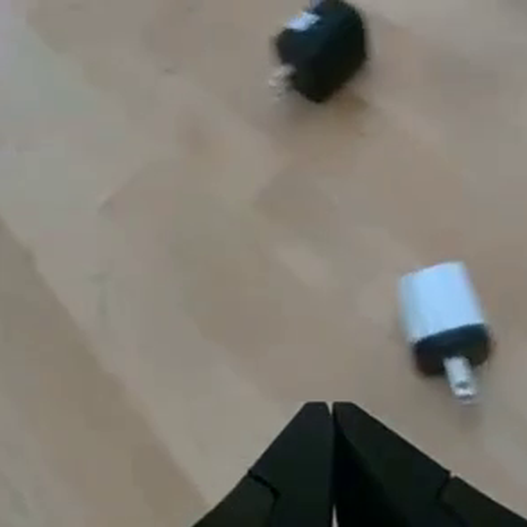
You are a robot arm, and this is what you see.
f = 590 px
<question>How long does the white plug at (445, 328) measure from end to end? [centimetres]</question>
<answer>roughly 5.2 cm</answer>
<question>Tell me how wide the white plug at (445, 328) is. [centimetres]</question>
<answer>roughly 2.7 cm</answer>
